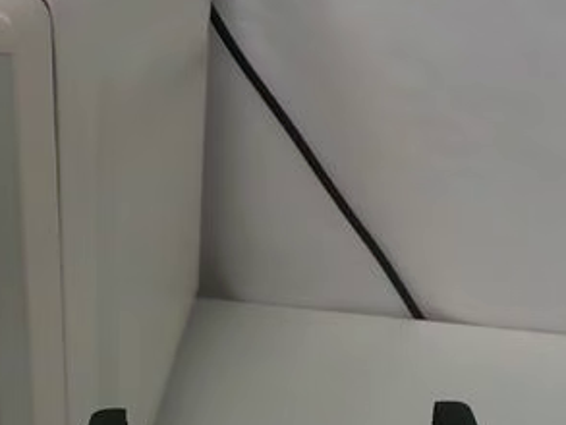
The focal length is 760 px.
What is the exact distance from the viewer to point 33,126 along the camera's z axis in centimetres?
17.6

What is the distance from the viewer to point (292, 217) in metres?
0.509

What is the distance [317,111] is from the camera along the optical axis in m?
0.472

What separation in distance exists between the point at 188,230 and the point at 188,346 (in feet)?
0.286

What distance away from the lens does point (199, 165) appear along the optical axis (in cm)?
47.1

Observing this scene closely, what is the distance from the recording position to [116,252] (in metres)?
0.272

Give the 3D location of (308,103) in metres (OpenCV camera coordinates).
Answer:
(0.015, -0.068, 0.471)

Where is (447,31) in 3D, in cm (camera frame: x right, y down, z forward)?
(9.5, -10.5, 44.4)

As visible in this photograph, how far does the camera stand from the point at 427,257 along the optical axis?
1.683ft

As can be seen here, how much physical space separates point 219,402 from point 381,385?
100 millimetres

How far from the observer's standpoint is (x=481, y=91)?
1.501 ft

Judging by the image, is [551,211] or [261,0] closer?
[261,0]

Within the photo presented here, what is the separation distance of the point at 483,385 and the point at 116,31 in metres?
0.337

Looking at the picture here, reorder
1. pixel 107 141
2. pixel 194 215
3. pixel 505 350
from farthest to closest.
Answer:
pixel 505 350 → pixel 194 215 → pixel 107 141

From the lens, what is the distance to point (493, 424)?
44.3cm

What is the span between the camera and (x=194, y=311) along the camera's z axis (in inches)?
20.72

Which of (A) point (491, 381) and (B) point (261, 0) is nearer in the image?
(B) point (261, 0)

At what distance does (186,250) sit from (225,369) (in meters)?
0.082

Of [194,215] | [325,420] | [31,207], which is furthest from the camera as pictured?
[194,215]

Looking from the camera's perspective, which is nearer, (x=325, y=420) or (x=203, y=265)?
(x=325, y=420)

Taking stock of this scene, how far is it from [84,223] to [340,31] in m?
0.269

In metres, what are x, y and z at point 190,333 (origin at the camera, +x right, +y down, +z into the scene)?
(-0.061, 0.079, 0.501)

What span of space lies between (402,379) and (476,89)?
182 millimetres
